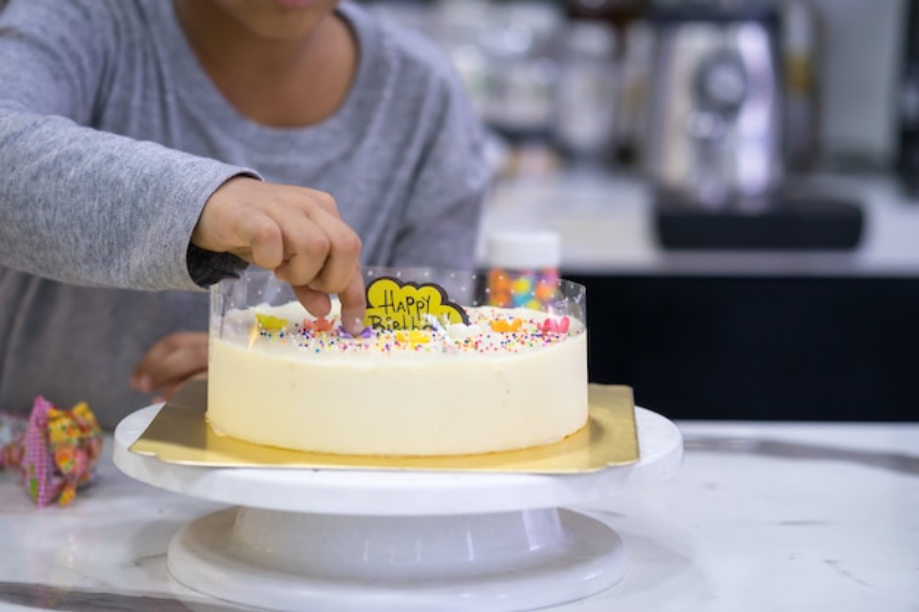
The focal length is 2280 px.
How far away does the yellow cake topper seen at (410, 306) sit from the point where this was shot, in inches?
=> 47.5 inches.
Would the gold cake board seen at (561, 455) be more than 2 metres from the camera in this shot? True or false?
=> False.
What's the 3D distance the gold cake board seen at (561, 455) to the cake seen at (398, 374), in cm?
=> 9.1 centimetres.
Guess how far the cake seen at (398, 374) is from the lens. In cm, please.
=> 112.5 centimetres.
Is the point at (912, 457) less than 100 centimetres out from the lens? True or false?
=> False.
